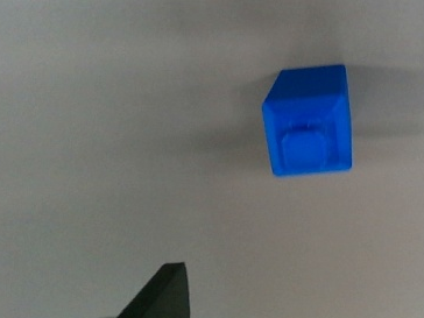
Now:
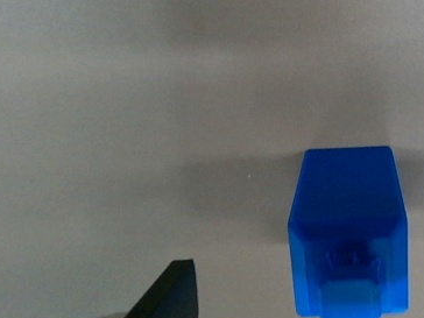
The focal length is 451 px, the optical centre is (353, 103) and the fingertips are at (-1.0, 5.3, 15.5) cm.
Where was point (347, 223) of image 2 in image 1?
[303, 101]
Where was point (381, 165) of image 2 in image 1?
[334, 74]
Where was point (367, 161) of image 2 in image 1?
[324, 72]
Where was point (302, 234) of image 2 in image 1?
[272, 110]
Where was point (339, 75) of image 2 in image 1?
[300, 12]
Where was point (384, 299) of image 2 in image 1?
[328, 149]
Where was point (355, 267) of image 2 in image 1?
[309, 128]
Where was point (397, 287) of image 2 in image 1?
[340, 144]
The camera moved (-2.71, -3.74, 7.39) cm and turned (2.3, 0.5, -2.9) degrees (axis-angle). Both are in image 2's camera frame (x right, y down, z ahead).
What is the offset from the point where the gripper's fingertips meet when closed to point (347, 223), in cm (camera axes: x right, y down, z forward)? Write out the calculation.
Match in image 1: (303, 101)
Lens distortion: small
With the camera's turn undone = (303, 101) rotated by (-2.3, -0.5, 2.9) degrees = (299, 116)
Disparity in y = 116 - 223 = -107 px
Pixels from centre = 116 - 103 = 13 px
Depth = (focal length * move down - pixels from centre * move ahead) / disparity = (451 * (-3.74) - 13 * 7.39) / (-107) = (-1686.74 - 96.07) / (-107) = -1782.81 / (-107) = 16.7 cm
Right of the camera = (x - centre x) * depth / focal length = (347 - 353) * 16.7 / 451 = -0.2 cm
Down from the camera = (y - centre y) * depth / focal length = (223 - 103) * 16.7 / 451 = 4.4 cm
Offset = (right, down, depth) - fingertips = (-0.2, 4.4, 16.7) - (-1.0, 5.3, 15.5) = (0.8, -0.9, 1.2) cm
Between the fingers? maybe
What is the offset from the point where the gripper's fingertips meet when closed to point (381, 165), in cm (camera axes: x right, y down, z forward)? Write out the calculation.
Match in image 1: (334, 74)
Lens distortion: small
With the camera's turn undone = (334, 74) rotated by (-2.3, -0.5, 2.9) degrees = (331, 91)
Disparity in y = 91 - 165 = -74 px
Pixels from centre = 91 - 103 = -12 px
Depth = (focal length * move down - pixels from centre * move ahead) / disparity = (451 * (-3.74) - (-12) * 7.39) / (-74) = (-1686.74 - (-88.68)) / (-74) = -1598.06 / (-74) = 21.6 cm
Right of the camera = (x - centre x) * depth / focal length = (381 - 353) * 21.6 / 451 = 1.3 cm
Down from the camera = (y - centre y) * depth / focal length = (165 - 103) * 21.6 / 451 = 3.0 cm
Offset = (right, down, depth) - fingertips = (1.3, 3.0, 21.6) - (-1.0, 5.3, 15.5) = (2.3, -2.3, 6.1) cm
Between the fingers? no
